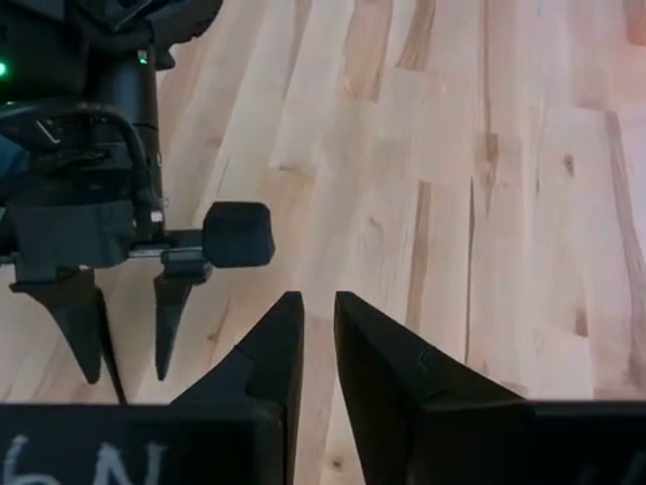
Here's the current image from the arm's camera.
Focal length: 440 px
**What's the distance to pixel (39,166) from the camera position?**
That's 213 mm.

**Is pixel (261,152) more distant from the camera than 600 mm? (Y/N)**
N

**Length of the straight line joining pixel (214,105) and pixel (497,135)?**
They're about 261 mm apart.

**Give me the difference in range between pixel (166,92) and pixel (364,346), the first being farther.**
Close to 326 mm.

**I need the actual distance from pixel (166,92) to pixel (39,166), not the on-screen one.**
Looks like 222 mm.

